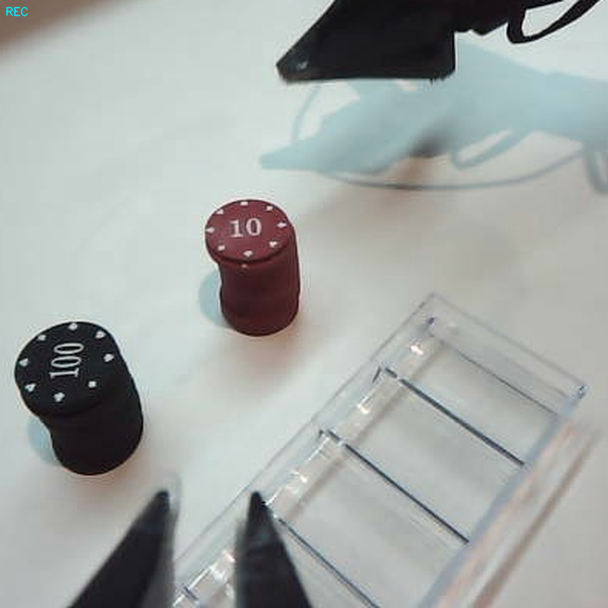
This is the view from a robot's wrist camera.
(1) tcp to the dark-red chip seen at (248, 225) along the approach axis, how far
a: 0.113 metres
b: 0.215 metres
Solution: b: 0.215 metres
